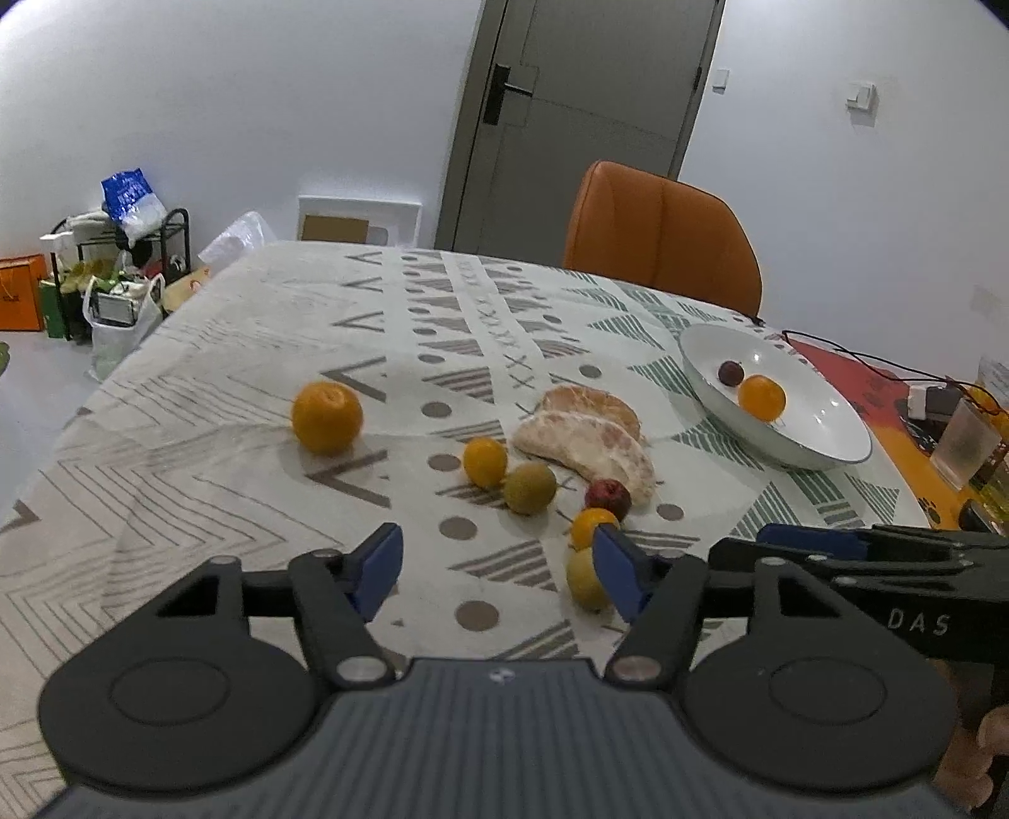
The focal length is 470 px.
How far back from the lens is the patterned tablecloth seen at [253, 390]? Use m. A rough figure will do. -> 0.26 meters
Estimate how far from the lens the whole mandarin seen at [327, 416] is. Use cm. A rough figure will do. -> 23 centimeters
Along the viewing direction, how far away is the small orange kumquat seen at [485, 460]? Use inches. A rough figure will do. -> 10 inches
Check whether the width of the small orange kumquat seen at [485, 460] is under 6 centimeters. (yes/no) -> yes
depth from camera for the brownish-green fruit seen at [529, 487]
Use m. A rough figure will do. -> 0.23 meters
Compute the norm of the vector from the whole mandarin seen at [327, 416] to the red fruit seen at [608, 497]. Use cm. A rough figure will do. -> 15 centimeters
